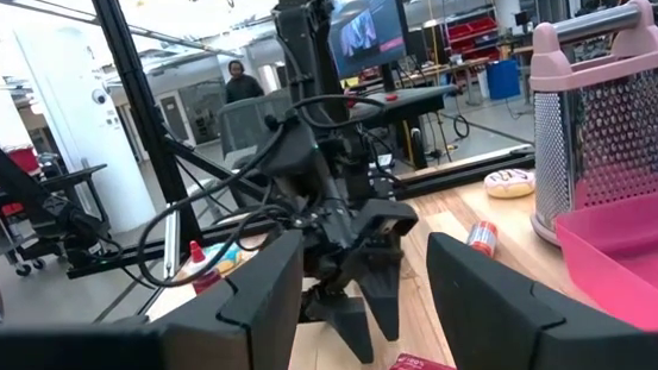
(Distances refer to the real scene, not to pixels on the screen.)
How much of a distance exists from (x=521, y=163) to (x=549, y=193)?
1.112 ft

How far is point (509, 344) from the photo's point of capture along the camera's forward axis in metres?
0.06

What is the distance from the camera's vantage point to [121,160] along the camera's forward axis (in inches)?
150.35

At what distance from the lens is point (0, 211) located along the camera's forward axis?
3.46m

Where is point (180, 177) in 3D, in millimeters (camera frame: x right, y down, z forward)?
(-294, -14, 760)

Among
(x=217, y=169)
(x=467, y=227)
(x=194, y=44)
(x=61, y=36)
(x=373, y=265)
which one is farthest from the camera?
(x=194, y=44)

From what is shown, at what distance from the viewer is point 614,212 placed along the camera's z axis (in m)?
0.40

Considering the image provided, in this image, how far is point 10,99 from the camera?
11.822ft

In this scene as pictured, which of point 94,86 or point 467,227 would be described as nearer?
point 467,227

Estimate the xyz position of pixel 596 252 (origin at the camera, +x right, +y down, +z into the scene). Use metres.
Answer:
(0.228, 0.058, 0.325)

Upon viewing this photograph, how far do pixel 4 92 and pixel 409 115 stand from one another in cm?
410.0

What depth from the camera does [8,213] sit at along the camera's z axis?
3508 millimetres

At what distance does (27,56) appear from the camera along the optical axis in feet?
11.15

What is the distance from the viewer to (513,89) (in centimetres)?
496.2

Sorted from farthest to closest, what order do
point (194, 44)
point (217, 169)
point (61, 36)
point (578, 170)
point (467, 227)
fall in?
point (194, 44), point (61, 36), point (217, 169), point (467, 227), point (578, 170)

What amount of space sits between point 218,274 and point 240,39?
479.6 cm

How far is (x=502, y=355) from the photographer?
0.07 metres

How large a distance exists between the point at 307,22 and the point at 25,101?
4345mm

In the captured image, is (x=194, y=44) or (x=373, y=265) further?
(x=194, y=44)

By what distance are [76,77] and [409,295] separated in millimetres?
4135

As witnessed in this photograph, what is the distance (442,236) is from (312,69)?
42.6cm

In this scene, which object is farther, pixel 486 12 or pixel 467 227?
pixel 486 12

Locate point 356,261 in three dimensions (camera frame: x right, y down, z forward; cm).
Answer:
(2.5, 7.0, 35.4)
